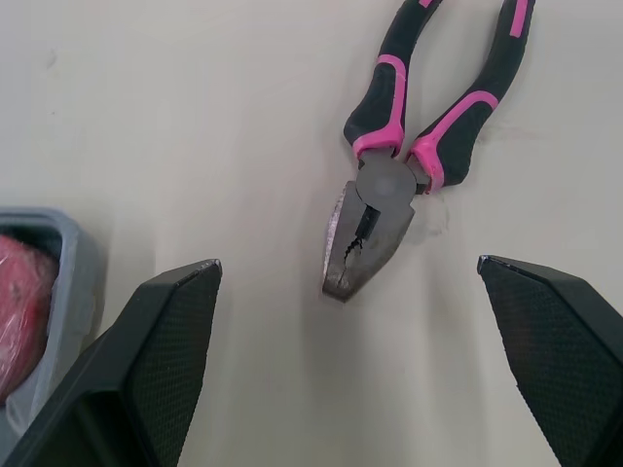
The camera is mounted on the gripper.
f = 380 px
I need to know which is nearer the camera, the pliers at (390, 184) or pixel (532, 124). The pliers at (390, 184).
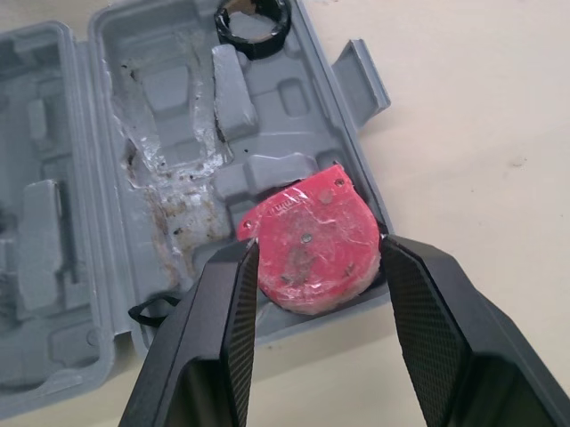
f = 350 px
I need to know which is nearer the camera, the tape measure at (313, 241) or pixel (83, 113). The tape measure at (313, 241).
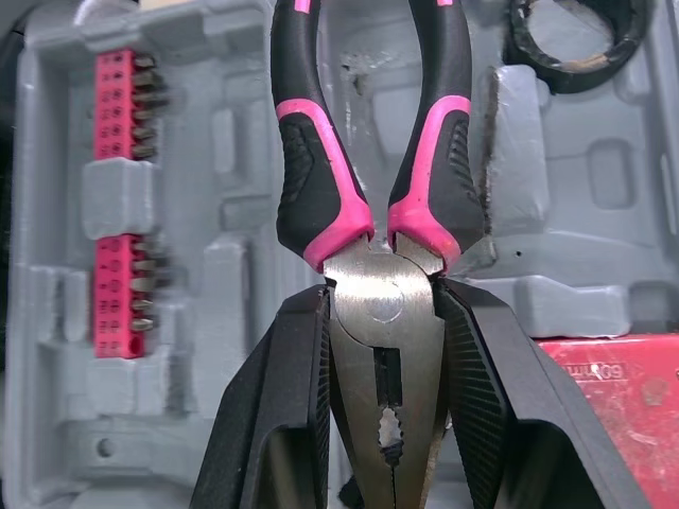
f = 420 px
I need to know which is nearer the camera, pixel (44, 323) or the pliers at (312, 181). The pliers at (312, 181).
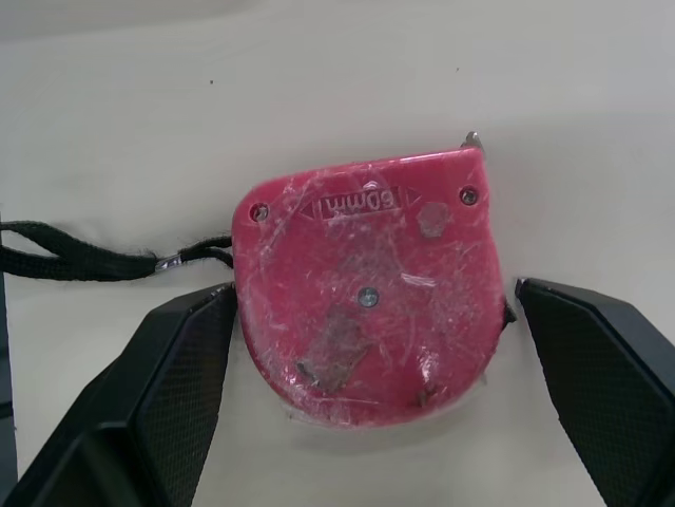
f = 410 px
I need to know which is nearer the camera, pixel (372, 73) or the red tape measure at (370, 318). The red tape measure at (370, 318).
